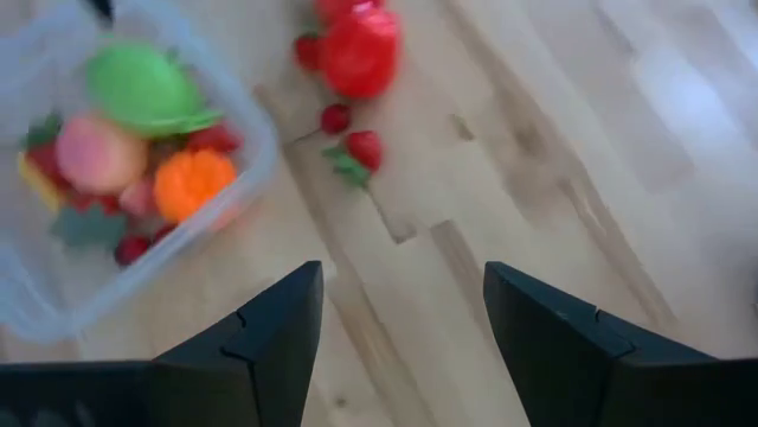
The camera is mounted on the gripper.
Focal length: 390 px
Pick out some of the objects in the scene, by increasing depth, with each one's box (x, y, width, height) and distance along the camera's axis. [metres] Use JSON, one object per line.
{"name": "toy peach", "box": [56, 114, 92, 81], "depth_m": 0.235}
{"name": "orange toy pumpkin", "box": [154, 149, 82, 74], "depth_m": 0.237}
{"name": "red toy strawberry", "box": [70, 193, 52, 22], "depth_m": 0.244}
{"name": "red toy cherry", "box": [321, 8, 81, 90], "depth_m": 0.246}
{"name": "red toy cherry", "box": [114, 236, 38, 31], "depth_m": 0.247}
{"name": "red toy strawberry", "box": [26, 142, 45, 48], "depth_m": 0.250}
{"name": "red toy strawberry", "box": [187, 123, 55, 30], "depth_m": 0.252}
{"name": "red toy strawberry", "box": [323, 132, 61, 55], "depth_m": 0.253}
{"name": "red toy cherry", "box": [345, 130, 39, 43], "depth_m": 0.253}
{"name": "clear plastic bin", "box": [0, 0, 277, 342], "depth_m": 0.263}
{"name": "red toy cherry", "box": [321, 103, 30, 32], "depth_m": 0.269}
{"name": "red toy strawberry", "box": [294, 33, 27, 38], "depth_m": 0.280}

